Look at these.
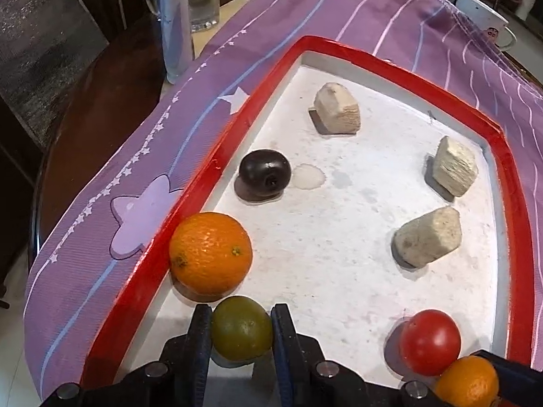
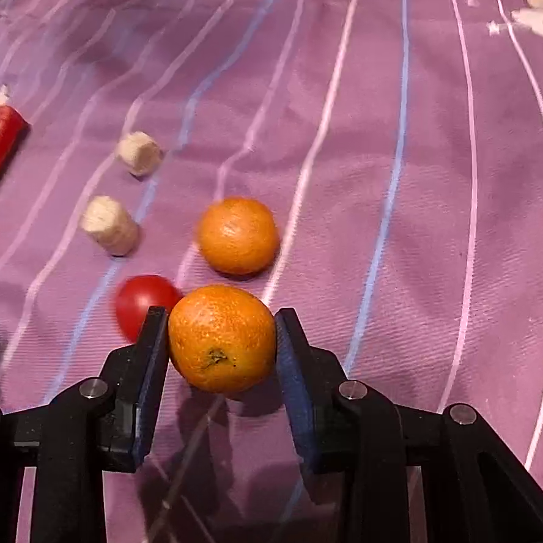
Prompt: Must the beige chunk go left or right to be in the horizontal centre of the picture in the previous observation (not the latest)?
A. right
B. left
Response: B. left

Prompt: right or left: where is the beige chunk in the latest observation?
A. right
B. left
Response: B. left

